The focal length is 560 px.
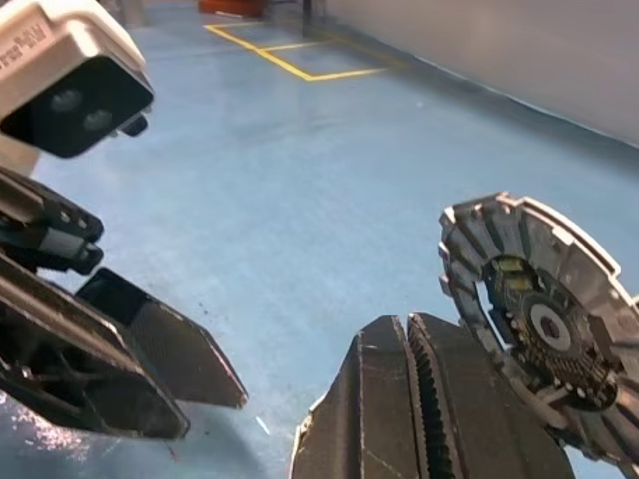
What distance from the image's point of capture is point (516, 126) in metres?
0.584

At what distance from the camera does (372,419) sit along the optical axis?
6.7 cm

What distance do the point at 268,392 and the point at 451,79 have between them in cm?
59.7

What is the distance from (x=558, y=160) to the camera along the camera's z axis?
51.1cm

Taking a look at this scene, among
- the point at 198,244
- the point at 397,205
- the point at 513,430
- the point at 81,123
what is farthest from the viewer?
the point at 397,205

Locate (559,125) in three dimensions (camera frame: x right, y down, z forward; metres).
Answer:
(0.262, -0.124, 0.597)

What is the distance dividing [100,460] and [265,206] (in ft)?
0.740

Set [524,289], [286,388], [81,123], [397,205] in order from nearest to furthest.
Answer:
[524,289]
[81,123]
[286,388]
[397,205]

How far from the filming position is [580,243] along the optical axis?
125 millimetres

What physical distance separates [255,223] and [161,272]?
8.0 cm

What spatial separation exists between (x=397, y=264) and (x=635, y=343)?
0.738 ft

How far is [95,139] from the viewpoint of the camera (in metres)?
0.190

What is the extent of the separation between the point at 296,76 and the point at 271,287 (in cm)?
47.0

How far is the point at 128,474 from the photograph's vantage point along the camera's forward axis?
8.19 inches

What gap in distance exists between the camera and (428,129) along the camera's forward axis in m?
0.563

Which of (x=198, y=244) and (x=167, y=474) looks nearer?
(x=167, y=474)

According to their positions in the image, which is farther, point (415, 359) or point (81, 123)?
point (81, 123)

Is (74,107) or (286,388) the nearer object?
(74,107)

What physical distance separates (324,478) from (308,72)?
729 millimetres

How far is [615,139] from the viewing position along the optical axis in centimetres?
56.9

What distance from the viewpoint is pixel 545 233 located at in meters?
0.132

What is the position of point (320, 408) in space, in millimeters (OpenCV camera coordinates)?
(0, 23, 73)

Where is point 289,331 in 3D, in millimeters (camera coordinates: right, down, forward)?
(-15, 48, 284)
